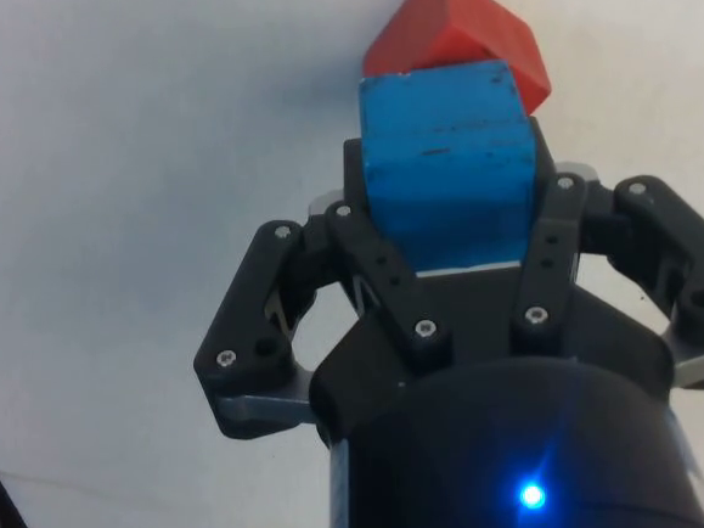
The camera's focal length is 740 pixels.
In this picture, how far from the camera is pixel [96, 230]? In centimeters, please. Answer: 37.8
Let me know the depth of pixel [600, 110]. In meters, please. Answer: 0.330
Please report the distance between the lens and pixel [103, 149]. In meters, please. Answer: 0.343
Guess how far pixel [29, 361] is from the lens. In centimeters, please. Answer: 45.2
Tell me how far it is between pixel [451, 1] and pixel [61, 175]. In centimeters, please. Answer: 20.3
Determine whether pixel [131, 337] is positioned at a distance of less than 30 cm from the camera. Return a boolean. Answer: false
